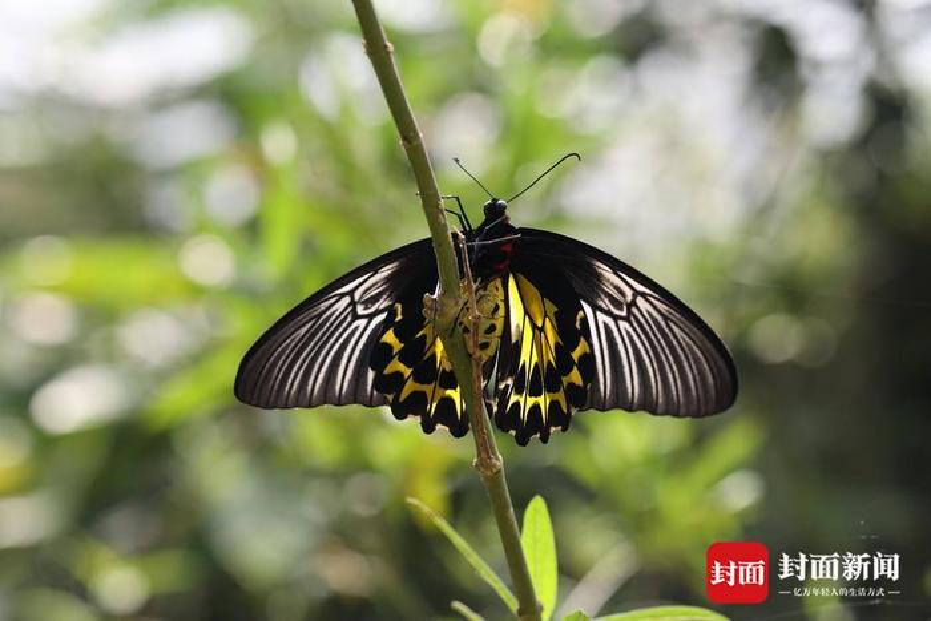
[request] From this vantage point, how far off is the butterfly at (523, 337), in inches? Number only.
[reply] 19.4
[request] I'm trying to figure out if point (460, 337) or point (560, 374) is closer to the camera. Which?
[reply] point (460, 337)
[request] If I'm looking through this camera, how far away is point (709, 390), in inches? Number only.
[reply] 17.3
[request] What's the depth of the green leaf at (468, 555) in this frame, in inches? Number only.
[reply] 17.6
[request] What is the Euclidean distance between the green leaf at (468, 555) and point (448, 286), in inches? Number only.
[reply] 3.4
